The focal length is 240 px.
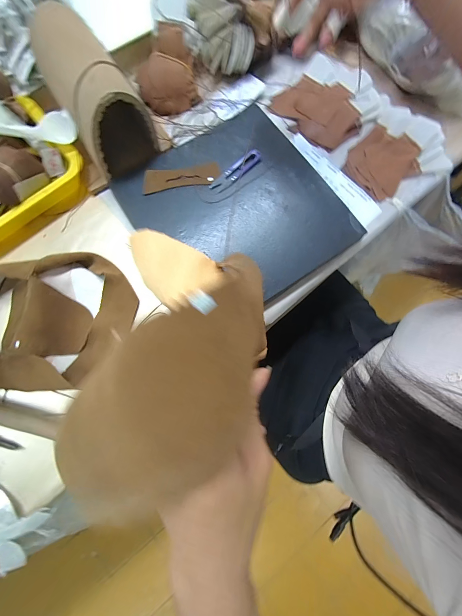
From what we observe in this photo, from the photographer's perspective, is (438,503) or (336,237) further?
(336,237)

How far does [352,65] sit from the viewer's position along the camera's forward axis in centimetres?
48.7

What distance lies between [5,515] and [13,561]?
0.297ft

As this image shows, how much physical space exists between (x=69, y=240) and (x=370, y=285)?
112.9cm

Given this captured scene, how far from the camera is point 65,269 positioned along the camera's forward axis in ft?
1.219

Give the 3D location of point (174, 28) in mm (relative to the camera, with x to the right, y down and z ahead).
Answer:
(-92, -455, 396)

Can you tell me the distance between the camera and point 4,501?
0.326 m

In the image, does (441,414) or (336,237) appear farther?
(336,237)

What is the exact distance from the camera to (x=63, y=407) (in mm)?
380

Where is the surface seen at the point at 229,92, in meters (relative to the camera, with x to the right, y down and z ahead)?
(-0.002, -0.406, 0.460)

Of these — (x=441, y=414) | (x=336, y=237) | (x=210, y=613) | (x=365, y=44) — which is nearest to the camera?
(x=210, y=613)

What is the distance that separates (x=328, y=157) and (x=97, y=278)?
452 millimetres

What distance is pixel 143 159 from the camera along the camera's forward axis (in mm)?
419

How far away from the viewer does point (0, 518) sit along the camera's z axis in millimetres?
317

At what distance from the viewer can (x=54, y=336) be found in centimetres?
35.0

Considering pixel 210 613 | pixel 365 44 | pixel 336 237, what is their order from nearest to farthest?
pixel 210 613
pixel 336 237
pixel 365 44

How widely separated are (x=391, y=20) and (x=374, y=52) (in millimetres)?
55

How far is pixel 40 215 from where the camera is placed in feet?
1.353

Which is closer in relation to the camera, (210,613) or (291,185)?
(210,613)

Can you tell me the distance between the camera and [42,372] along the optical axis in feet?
1.094

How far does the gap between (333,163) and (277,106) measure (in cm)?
15.3

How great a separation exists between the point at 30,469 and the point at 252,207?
20.02 inches

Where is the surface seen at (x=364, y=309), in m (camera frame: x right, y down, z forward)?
(0.288, 0.003, 0.527)
